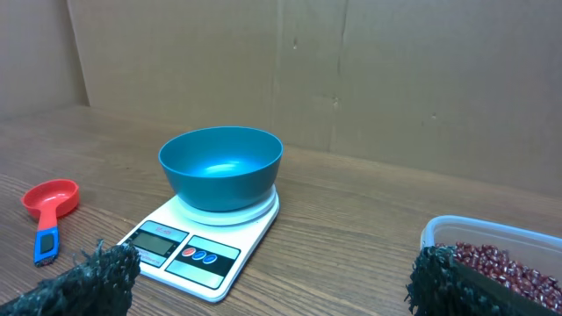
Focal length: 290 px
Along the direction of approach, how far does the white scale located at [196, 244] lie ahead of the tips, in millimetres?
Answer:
194 mm
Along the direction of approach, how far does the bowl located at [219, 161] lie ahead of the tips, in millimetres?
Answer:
355 mm
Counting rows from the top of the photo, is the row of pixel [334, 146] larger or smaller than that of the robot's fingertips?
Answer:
smaller
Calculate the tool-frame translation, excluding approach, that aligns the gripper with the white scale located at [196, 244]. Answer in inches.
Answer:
left: 3.9 in / down: 6.5 in
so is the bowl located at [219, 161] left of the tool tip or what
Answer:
yes
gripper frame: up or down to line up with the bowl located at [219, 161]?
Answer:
down
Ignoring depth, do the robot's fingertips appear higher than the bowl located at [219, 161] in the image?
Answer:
no
